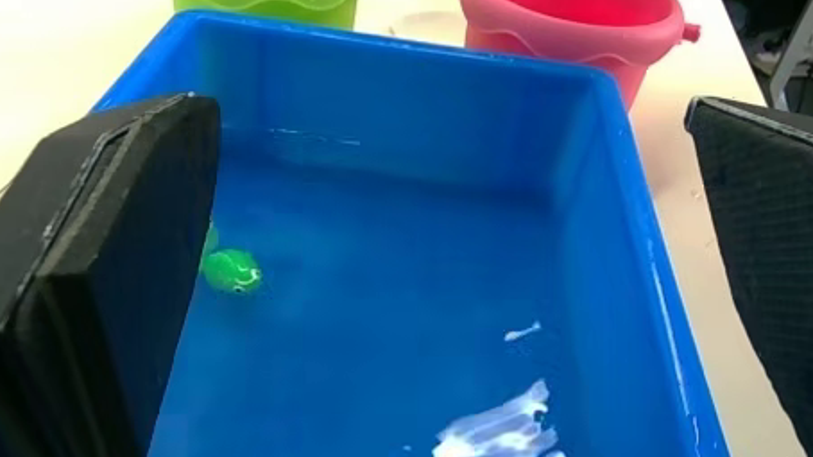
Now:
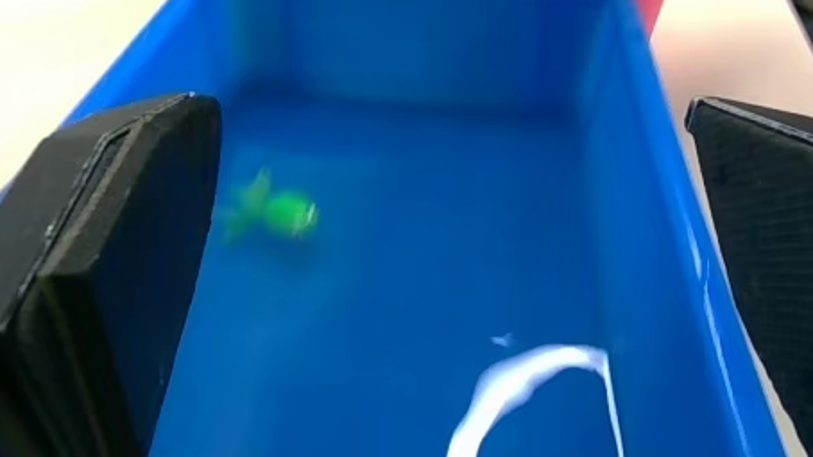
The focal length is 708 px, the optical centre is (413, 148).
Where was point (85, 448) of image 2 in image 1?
on the gripper
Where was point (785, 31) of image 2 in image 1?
hidden
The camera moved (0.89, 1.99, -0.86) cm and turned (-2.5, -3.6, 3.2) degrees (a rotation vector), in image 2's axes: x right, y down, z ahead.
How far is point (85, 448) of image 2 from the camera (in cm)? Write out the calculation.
Same point in image 1: it moves with the camera, so can't triangulate
Estimated depth ≈ 6.4 cm
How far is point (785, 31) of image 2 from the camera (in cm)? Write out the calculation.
Same point in image 1: hidden, so can't triangulate
Estimated depth ≈ 46.8 cm
